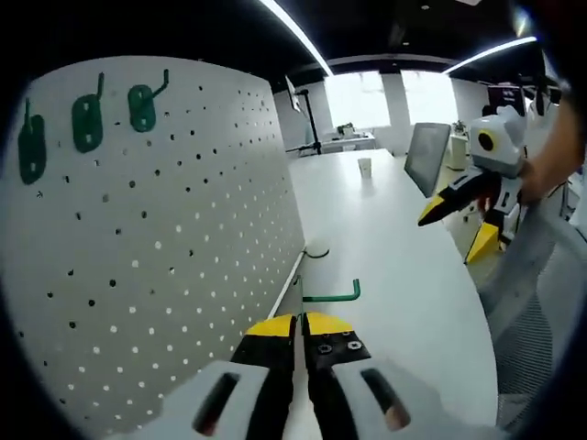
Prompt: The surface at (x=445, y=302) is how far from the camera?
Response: The surface at (x=445, y=302) sits about 0.222m away.

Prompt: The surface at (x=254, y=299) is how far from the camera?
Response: The surface at (x=254, y=299) sits about 0.253m away.

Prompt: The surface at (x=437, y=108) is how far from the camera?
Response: The surface at (x=437, y=108) sits about 3.568m away.

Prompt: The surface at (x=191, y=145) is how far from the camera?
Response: The surface at (x=191, y=145) sits about 0.156m away.

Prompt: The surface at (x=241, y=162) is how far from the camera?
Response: The surface at (x=241, y=162) sits about 0.233m away.

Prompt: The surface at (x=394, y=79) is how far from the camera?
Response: The surface at (x=394, y=79) sits about 3.877m away.

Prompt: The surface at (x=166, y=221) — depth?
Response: About 0.135m.

